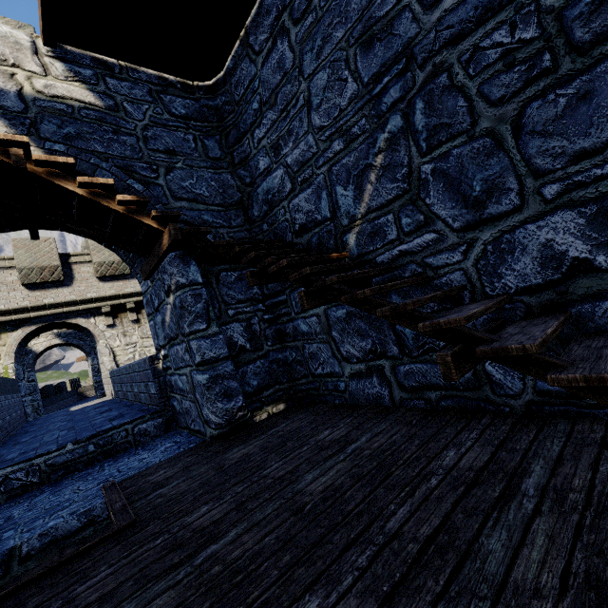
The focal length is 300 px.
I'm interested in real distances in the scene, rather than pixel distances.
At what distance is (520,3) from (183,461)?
18.4 feet

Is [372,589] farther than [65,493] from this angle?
No

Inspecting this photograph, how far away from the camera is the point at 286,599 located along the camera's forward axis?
5.05ft

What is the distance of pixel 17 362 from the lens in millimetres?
12508

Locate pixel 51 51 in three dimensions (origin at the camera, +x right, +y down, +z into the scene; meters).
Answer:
(-3.44, -3.44, 4.15)

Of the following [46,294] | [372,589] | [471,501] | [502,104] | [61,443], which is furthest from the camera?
[46,294]

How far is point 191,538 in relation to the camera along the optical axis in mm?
2268

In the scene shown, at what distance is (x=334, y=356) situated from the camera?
4.47 metres

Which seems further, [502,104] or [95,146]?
[95,146]

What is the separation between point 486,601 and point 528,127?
9.82 ft

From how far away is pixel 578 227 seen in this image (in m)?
2.24

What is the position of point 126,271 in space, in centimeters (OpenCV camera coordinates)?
(-832, -154, 1427)

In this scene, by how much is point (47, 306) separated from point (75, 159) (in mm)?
11571

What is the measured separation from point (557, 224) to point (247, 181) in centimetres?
445

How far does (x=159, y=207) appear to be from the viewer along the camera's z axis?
4492 millimetres

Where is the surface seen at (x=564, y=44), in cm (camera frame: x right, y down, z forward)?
(183, -182, 213)

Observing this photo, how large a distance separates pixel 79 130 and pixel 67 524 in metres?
4.85

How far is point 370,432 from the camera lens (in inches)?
127

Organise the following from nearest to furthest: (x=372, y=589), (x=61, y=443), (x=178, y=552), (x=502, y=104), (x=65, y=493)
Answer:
(x=372, y=589) → (x=178, y=552) → (x=502, y=104) → (x=65, y=493) → (x=61, y=443)

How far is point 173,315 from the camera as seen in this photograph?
4.71 meters

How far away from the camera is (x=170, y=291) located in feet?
15.1

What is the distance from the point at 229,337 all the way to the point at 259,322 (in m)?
0.61
